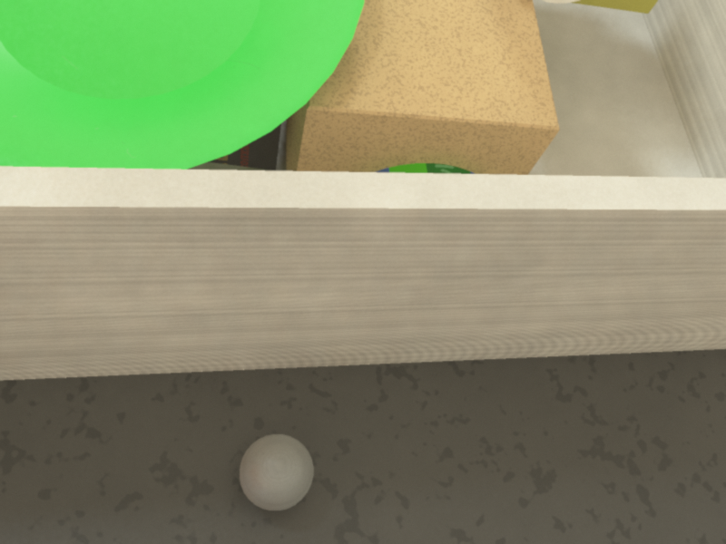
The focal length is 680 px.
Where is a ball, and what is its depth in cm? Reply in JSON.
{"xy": [276, 472], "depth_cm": 22.0}
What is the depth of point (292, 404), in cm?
25.5
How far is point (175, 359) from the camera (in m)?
0.239
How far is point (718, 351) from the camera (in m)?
0.300
